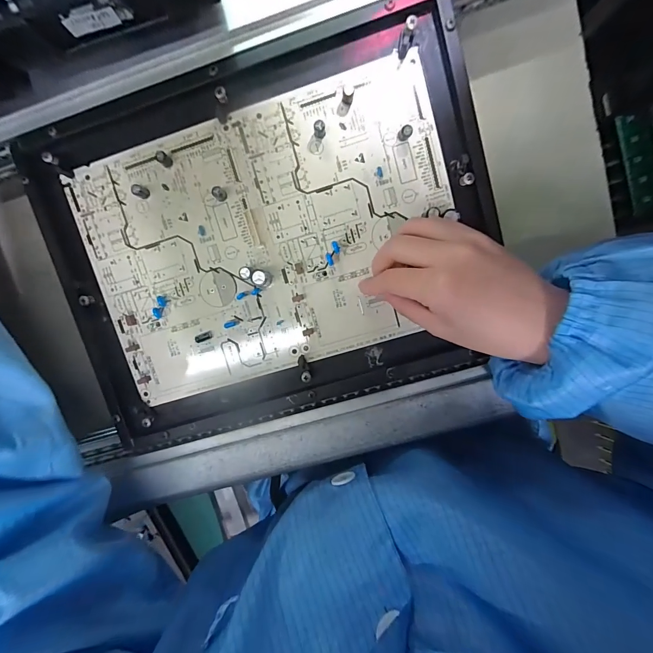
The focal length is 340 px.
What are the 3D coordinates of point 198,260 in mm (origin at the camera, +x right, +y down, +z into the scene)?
(-104, -52, 274)

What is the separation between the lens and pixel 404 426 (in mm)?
271

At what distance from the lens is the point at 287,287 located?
275mm

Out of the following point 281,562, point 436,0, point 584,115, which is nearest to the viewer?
point 281,562

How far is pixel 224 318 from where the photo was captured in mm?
278

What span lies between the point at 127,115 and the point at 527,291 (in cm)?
31.0

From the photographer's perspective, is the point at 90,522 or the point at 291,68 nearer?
the point at 90,522

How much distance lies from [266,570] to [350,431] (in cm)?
11.2

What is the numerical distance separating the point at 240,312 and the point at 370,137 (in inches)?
6.51

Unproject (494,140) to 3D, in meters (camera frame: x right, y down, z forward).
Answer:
(0.174, -0.194, 0.379)

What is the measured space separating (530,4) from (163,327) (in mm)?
454

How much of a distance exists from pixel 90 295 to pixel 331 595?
283 mm

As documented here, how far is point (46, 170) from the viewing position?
10.39 inches

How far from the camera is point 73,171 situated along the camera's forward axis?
0.877 feet

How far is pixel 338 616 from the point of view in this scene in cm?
19.9

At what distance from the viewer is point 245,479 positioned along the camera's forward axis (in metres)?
0.28

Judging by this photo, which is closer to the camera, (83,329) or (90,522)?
(90,522)

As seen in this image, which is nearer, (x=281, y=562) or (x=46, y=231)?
(x=281, y=562)

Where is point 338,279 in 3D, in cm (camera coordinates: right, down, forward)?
(0.9, -3.6, 27.4)

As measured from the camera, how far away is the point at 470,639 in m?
0.18

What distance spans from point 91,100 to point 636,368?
394mm

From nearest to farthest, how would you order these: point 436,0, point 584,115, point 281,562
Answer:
point 281,562 → point 436,0 → point 584,115

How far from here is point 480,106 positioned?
371 millimetres
